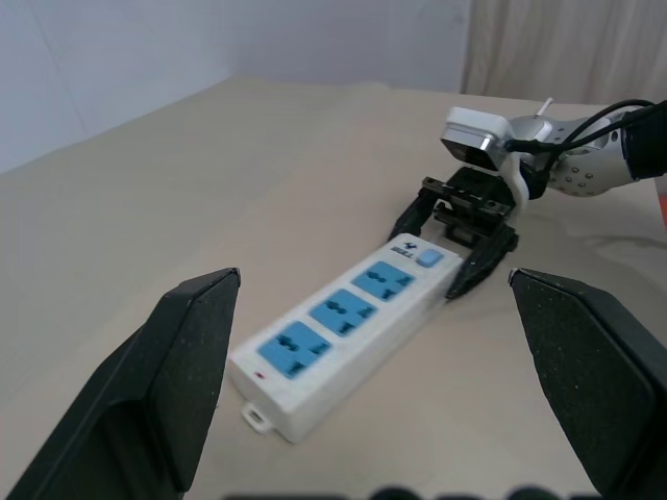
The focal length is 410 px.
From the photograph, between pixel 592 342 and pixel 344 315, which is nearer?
pixel 592 342

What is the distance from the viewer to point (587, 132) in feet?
1.131

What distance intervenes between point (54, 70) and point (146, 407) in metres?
0.772

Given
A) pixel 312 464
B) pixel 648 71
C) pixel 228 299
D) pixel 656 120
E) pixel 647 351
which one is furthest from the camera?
pixel 648 71

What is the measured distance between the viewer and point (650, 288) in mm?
333

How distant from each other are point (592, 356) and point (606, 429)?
0.012 meters

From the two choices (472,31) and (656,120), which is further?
(472,31)

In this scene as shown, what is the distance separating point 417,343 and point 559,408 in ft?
0.741

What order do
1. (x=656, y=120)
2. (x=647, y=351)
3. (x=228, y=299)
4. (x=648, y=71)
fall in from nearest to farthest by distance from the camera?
1. (x=647, y=351)
2. (x=228, y=299)
3. (x=656, y=120)
4. (x=648, y=71)

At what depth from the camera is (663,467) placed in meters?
0.059

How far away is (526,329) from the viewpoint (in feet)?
0.319

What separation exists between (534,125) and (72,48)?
69.6 cm

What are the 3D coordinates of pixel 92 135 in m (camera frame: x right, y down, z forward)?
(-0.422, -0.202, 0.708)

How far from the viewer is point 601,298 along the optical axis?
7.6 cm

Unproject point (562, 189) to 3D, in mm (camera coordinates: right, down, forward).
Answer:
(215, -59, 382)

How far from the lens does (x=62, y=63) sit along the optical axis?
64.1 cm

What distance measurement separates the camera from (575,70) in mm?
1116

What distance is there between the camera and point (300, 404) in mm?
235

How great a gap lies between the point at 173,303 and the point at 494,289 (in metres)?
0.318

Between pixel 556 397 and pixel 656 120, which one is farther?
pixel 656 120

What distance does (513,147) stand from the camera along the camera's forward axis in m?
0.327

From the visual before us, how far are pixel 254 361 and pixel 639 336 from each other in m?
0.222

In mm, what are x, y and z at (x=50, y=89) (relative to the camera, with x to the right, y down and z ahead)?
(-445, -256, 635)
